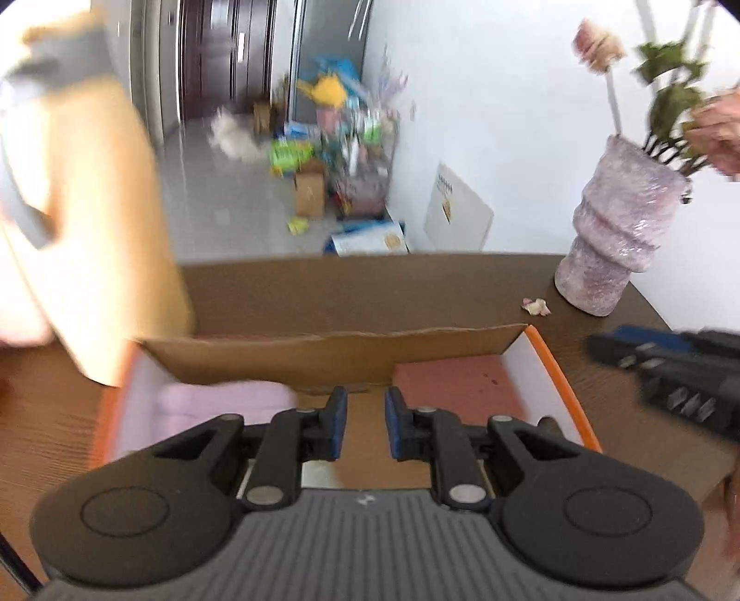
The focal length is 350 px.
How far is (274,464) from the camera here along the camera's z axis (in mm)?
69

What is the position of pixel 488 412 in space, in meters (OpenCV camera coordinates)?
(0.097, 0.082, 0.261)

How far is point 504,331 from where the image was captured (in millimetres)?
285

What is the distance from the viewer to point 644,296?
508mm

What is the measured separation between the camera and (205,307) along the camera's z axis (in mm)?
348

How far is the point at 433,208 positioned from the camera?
138.7 centimetres

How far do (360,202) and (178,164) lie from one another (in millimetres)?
1881

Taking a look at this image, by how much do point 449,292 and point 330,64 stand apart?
2.240 meters

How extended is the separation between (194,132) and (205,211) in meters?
2.110

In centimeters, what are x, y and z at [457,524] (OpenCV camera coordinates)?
(1.6, 3.7, 5.1)

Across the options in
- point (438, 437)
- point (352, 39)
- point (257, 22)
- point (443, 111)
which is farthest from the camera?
point (257, 22)

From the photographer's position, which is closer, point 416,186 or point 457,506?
point 457,506

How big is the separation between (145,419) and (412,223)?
1.541m

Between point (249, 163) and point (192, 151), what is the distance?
2.668 feet

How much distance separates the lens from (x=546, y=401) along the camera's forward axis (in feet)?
0.827

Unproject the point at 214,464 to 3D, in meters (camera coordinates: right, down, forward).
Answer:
(-0.035, 0.035, 0.067)

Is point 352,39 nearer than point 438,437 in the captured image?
No

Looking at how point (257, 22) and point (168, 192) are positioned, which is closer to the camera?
point (168, 192)

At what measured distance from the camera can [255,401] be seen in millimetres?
230

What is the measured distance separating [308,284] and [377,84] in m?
2.113

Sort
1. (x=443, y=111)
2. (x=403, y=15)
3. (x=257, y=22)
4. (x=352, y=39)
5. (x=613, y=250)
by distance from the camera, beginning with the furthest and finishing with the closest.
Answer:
(x=257, y=22), (x=352, y=39), (x=403, y=15), (x=443, y=111), (x=613, y=250)

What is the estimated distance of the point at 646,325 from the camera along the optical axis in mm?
435

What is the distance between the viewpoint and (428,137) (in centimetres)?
137.0
